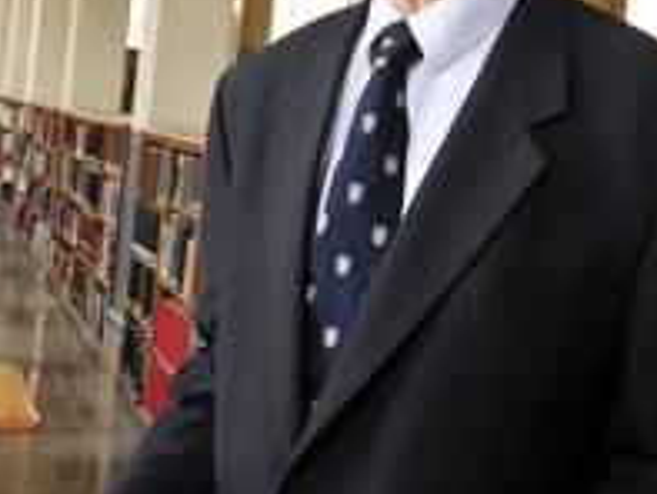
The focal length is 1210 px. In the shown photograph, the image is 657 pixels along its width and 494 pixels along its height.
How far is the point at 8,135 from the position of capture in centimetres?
1360

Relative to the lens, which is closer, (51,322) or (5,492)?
(5,492)

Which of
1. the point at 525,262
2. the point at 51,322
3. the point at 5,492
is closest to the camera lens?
the point at 525,262

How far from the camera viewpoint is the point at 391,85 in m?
1.02

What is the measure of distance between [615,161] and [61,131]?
28.8 feet

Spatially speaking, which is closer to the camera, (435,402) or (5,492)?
(435,402)

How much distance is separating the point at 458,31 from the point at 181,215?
4133mm

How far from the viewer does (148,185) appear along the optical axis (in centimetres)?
594

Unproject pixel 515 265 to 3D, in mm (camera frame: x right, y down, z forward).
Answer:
(142, 13, 913)

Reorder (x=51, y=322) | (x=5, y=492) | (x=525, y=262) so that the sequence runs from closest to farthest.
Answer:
1. (x=525, y=262)
2. (x=5, y=492)
3. (x=51, y=322)

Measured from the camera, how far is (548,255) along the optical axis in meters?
0.92

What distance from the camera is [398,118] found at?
1015mm

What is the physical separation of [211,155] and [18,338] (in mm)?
6131

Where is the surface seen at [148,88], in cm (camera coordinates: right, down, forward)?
(-96, -86, 649)

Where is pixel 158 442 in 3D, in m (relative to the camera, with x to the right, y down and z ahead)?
(-0.16, 0.18, 1.19)

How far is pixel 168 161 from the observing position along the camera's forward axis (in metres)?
5.35

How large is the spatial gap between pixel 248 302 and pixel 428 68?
0.26 metres

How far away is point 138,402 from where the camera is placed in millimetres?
5692

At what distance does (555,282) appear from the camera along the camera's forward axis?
3.00ft

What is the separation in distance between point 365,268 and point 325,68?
228 mm

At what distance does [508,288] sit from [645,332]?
11 centimetres

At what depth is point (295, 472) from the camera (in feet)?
3.15

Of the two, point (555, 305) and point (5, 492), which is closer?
point (555, 305)
